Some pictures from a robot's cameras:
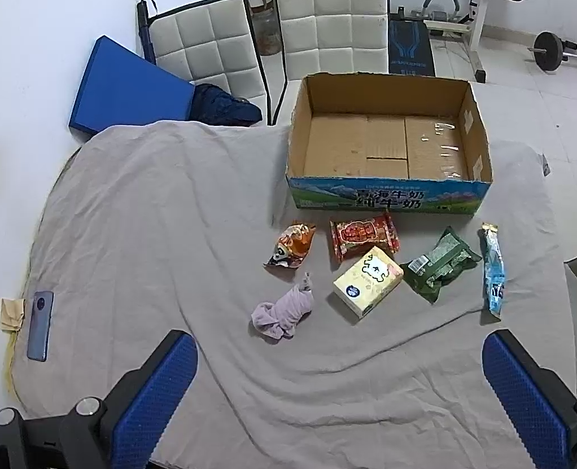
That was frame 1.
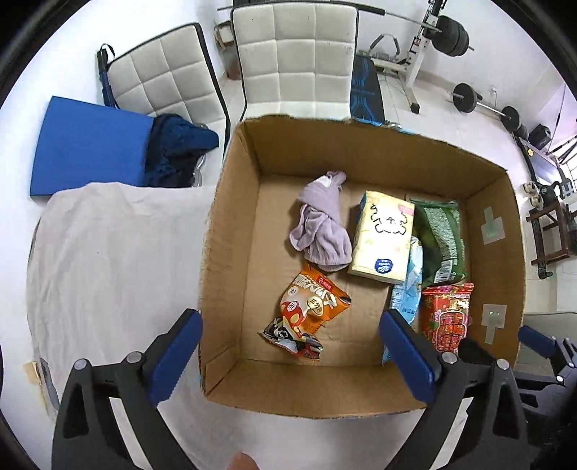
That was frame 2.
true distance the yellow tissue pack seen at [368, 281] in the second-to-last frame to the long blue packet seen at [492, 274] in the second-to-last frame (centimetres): 21
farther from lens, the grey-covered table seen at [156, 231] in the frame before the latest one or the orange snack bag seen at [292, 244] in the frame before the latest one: grey-covered table
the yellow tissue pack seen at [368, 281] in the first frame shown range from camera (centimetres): 50
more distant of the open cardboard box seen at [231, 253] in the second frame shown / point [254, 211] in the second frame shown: point [254, 211] in the second frame shown
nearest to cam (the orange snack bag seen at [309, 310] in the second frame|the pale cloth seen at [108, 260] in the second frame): orange snack bag
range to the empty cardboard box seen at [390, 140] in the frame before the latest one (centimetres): 65
